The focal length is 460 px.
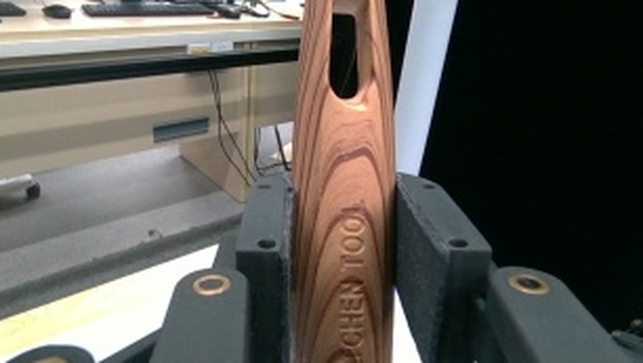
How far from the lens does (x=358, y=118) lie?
3.82 inches

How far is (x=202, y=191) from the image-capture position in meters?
1.99

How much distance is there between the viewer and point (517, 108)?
123.0 cm

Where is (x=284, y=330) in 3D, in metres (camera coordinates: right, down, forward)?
(-0.007, 0.026, 0.079)

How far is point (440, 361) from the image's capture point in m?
0.08

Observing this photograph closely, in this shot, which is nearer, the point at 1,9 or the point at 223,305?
the point at 223,305

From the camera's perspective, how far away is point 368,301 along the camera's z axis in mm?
96

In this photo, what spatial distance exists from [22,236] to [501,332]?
1.88m

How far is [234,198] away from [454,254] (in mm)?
1915

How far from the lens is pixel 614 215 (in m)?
1.13

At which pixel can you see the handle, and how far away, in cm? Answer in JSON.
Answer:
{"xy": [345, 177], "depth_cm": 9.6}

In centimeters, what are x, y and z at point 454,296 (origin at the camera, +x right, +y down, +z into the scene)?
(2.2, 2.0, 7.8)

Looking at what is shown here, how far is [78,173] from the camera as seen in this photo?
2.01m

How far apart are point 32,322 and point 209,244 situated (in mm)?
1194

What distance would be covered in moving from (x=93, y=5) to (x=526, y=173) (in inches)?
57.92

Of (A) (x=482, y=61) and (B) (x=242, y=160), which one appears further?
(B) (x=242, y=160)

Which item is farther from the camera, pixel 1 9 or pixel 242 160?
pixel 242 160

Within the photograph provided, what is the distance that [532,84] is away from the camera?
1.19 meters

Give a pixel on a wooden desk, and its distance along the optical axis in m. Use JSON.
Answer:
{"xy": [7, 51], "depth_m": 1.110}
